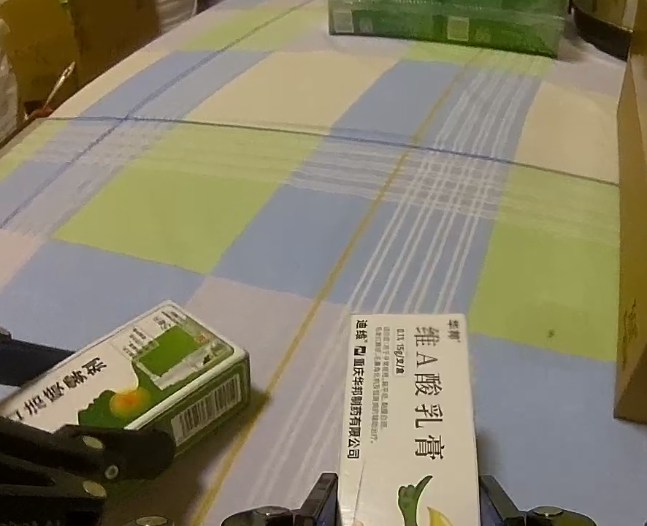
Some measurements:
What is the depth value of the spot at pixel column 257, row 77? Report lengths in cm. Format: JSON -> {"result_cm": 52.2}
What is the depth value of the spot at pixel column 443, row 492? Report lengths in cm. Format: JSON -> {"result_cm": 11.7}
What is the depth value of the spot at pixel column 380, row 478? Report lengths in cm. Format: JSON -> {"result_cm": 12.2}
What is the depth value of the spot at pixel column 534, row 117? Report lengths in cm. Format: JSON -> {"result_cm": 41.6}
